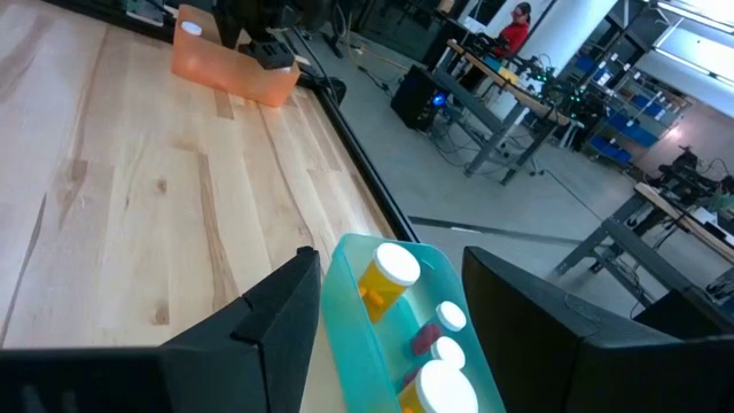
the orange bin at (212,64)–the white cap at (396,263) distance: 40 cm.
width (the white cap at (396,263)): 4 cm.
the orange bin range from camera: 54 cm.
